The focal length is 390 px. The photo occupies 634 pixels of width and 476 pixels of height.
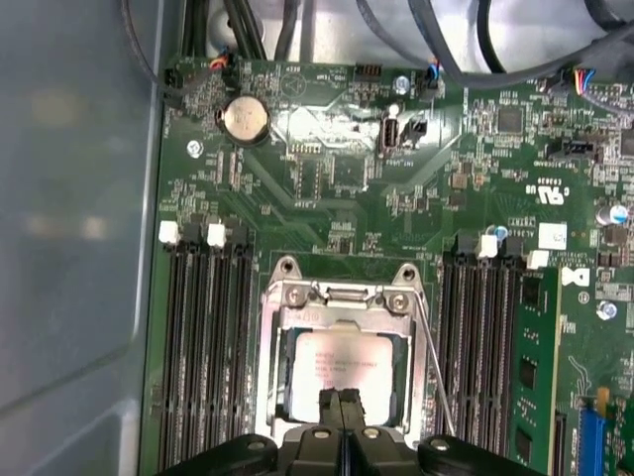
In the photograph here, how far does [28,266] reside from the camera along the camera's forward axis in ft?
0.353

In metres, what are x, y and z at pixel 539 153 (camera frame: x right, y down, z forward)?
(0.105, -0.042, 0.182)

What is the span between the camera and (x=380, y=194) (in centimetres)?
18.2

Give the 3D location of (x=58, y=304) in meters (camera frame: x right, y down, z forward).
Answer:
(-0.080, 0.020, 0.121)

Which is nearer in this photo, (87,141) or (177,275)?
(87,141)

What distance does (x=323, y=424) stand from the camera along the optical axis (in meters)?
0.118

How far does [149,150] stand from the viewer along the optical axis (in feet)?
0.580

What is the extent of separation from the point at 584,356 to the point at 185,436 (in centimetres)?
18.7

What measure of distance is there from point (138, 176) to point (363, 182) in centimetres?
9.9

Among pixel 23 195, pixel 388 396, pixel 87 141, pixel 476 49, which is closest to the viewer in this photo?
pixel 23 195

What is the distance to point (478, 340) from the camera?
0.177 meters

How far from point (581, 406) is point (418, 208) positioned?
0.387ft

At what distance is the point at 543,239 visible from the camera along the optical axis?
0.593 feet

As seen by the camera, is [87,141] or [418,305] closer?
[87,141]

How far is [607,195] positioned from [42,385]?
23.6cm

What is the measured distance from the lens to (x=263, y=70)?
0.605 feet

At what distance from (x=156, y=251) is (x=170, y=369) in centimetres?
5.4

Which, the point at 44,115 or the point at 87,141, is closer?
the point at 44,115

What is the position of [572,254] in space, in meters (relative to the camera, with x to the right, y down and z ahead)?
(0.119, 0.006, 0.181)

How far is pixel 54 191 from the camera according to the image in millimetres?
117

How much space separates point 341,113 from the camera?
0.183 metres

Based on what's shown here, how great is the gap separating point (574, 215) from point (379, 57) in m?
0.120

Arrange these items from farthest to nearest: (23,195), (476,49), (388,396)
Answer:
(476,49) > (388,396) > (23,195)
